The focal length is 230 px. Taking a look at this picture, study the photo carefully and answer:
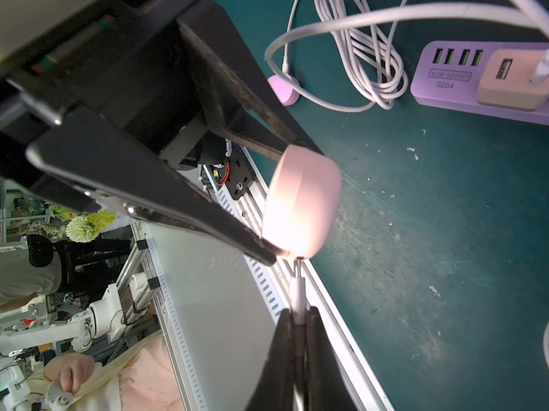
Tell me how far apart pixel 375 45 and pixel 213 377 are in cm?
66.6

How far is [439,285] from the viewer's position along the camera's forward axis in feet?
0.79

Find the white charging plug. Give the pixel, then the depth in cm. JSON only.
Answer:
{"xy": [297, 295], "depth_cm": 9.3}

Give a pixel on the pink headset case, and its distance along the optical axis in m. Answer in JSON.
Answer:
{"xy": [302, 203], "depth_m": 0.083}

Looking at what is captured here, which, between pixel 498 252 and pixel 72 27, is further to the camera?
pixel 498 252

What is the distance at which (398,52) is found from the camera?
0.25 m

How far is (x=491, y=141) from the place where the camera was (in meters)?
0.20

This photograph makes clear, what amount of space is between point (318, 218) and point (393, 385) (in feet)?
1.03

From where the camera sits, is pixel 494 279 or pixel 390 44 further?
pixel 390 44

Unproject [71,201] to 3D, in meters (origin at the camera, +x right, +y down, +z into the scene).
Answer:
(-0.083, -0.002, 0.104)

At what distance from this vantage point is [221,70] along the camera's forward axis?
94mm

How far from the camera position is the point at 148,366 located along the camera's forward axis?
81.5cm

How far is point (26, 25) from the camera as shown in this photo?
7.0cm

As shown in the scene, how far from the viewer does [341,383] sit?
2.58 inches

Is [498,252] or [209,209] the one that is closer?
[209,209]

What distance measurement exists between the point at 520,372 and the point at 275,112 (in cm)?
31.0

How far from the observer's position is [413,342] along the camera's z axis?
0.26 m

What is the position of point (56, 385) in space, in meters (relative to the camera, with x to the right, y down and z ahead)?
(-0.635, 0.493, 0.777)

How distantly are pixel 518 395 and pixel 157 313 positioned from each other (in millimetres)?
810
